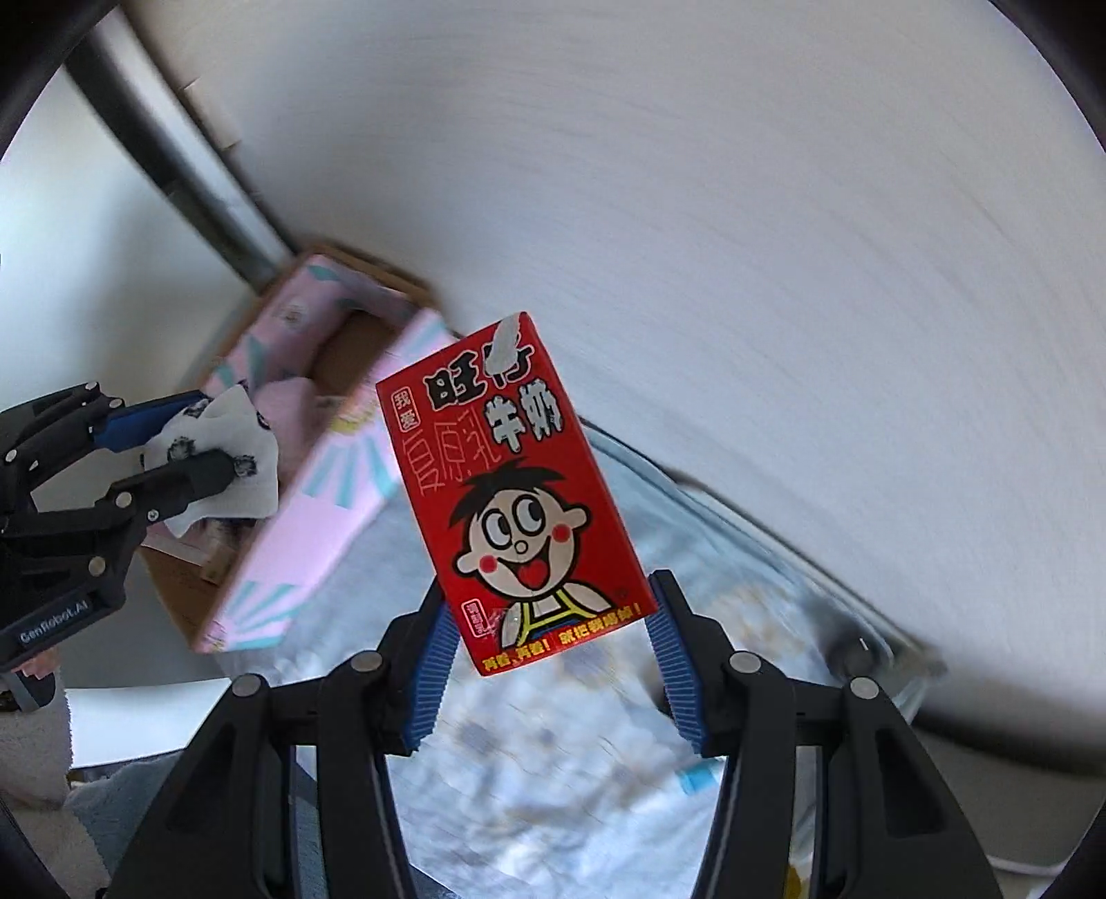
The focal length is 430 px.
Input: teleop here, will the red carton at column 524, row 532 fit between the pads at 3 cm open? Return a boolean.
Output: false
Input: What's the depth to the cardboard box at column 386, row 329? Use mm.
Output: 335 mm
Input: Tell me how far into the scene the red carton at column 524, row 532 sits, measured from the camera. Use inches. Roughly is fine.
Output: 4 in
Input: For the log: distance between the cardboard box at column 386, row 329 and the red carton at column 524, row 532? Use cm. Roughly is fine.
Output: 31 cm
